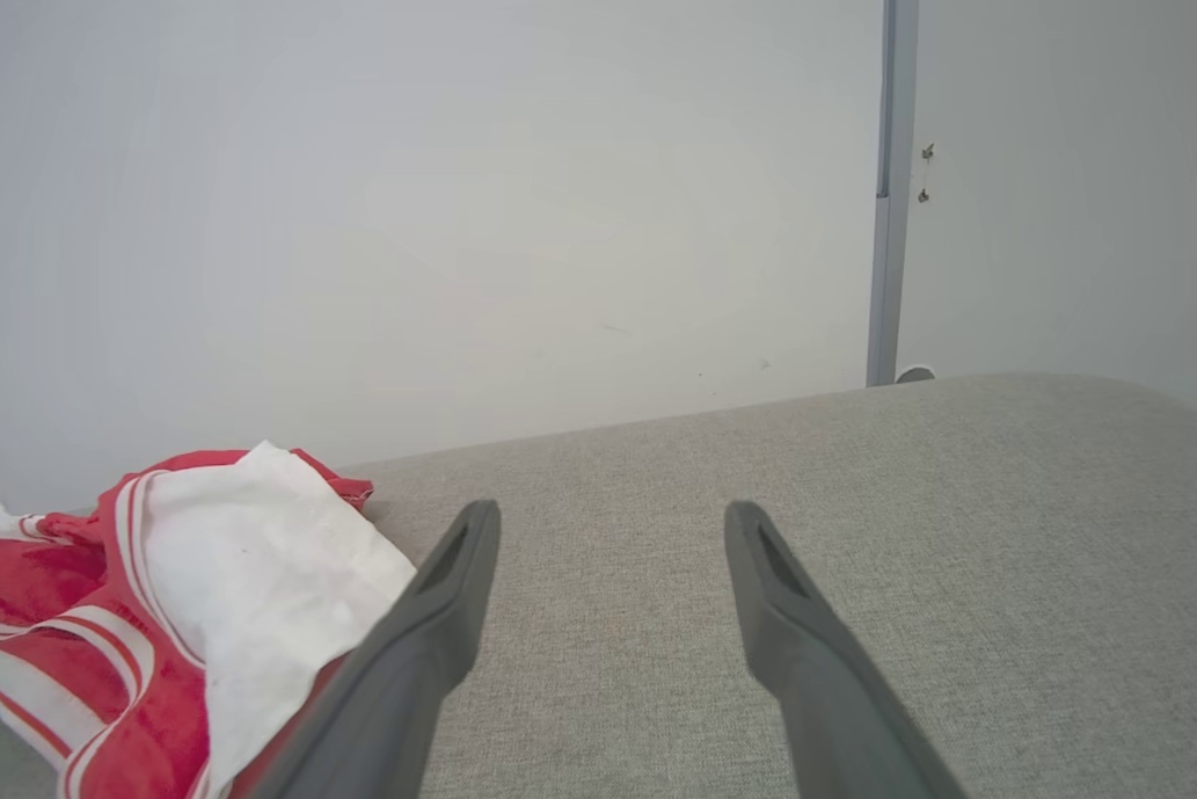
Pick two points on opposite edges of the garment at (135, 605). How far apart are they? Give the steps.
Actual size ≈ 15.5 cm
Edges: (23, 738), (271, 447)
Apparent size = √((271 - 23)² + (738 - 447)²) = 382 px
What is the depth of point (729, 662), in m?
0.215
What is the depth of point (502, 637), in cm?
24.3
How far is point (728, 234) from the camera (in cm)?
51.2
